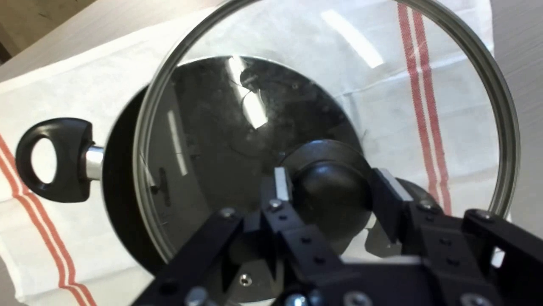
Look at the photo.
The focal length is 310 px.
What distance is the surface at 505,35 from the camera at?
34.1cm
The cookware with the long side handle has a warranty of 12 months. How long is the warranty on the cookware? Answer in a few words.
12 months
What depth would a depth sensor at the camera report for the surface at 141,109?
20.3cm
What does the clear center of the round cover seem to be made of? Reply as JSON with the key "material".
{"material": "glass"}
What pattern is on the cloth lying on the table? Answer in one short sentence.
The cloth is white with pairs of red stripes.
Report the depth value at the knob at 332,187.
15.9cm
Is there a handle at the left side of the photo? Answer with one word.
Yes
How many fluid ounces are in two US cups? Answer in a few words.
16 fluid ounces
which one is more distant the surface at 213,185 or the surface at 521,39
the surface at 521,39
